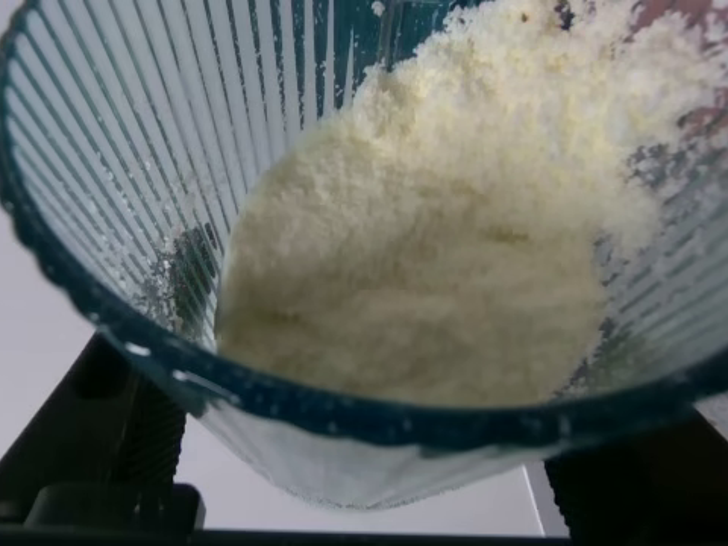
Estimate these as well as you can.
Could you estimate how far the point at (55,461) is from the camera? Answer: 6.5 cm
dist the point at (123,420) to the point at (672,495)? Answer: 8.0 cm
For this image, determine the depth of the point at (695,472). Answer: 7.5 cm
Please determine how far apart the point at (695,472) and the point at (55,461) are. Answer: 9.2 cm
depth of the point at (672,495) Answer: 7.3 cm
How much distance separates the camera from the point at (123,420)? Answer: 7.2 cm
